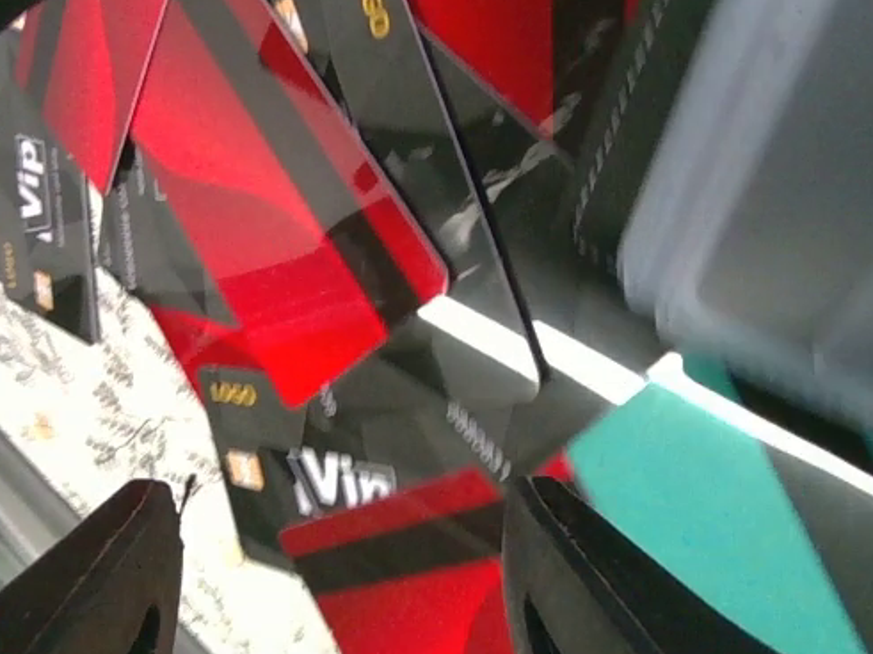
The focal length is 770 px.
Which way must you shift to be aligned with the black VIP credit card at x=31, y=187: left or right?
left
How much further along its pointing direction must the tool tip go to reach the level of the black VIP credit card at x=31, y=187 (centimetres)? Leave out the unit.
13.8
